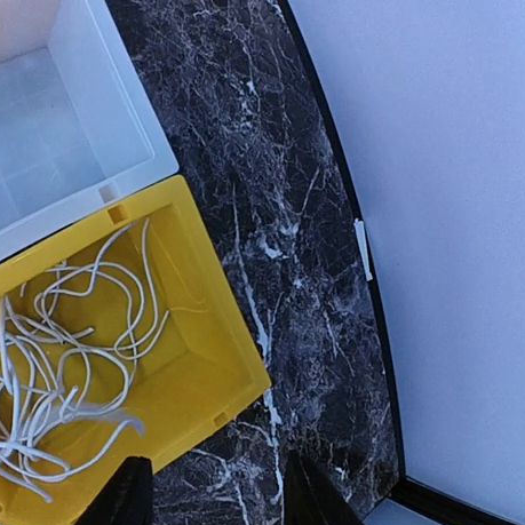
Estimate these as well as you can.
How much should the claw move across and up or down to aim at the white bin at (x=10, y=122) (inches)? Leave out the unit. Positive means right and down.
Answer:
-4.7, -3.3
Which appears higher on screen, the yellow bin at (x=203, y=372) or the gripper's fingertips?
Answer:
the yellow bin at (x=203, y=372)
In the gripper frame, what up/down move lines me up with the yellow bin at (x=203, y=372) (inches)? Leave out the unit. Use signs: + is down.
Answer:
2.3
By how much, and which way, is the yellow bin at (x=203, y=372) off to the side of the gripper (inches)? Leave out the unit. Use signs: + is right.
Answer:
-0.3
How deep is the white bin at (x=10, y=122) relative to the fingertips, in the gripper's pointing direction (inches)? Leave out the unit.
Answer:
5.9
